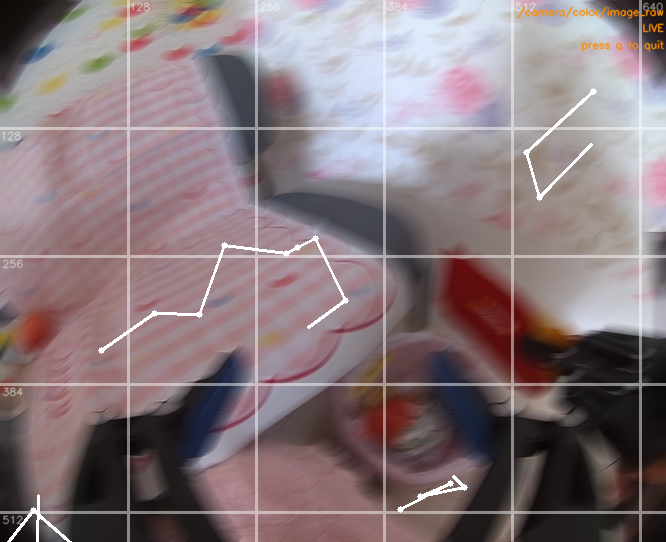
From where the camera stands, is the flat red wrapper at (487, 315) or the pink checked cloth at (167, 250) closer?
It looks like the flat red wrapper is nearer.
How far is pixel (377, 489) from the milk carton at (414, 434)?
19.6 cm
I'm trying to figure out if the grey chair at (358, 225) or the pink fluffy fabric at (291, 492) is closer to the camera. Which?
Should be the pink fluffy fabric.
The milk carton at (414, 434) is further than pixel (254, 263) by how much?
It's 7.6 cm farther away.
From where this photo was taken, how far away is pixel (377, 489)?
About 42.2 cm from the camera.
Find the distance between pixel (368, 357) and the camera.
Close to 41.6 cm.
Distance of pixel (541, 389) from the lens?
About 14.1 cm from the camera.
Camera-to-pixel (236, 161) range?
43.1 cm or so.
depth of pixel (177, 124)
32.5 cm, roughly.
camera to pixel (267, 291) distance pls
Pixel (267, 291) sits about 26.3 cm away.
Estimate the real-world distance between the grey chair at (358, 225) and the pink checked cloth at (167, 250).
~31.7 cm
